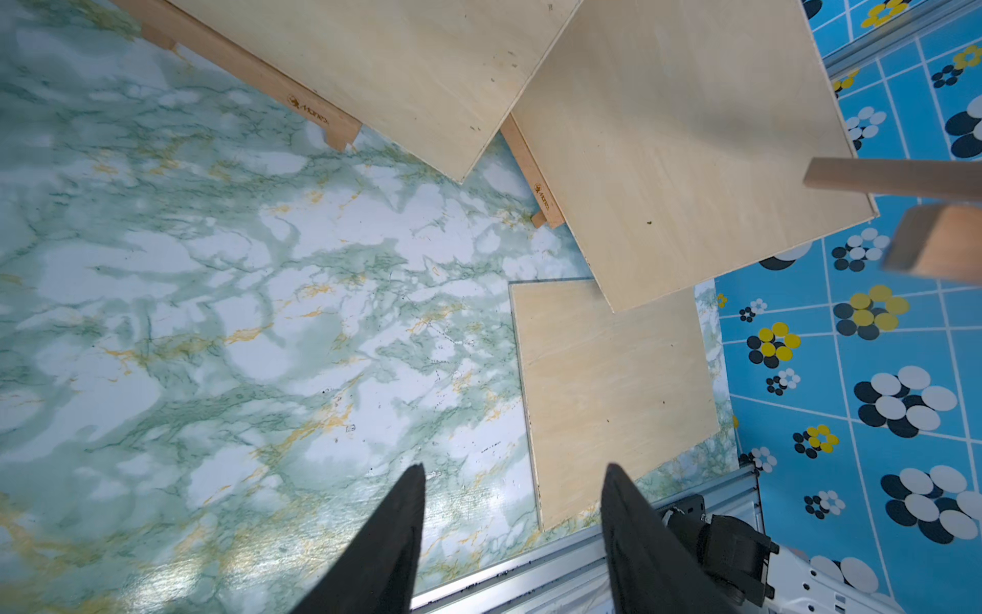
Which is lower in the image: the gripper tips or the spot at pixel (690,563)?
The spot at pixel (690,563)
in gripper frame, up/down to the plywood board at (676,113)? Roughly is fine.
Up 8 cm
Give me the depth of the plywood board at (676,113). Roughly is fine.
39 cm
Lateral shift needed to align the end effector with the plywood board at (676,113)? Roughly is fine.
Right 19 cm
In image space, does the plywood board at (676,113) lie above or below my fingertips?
Above
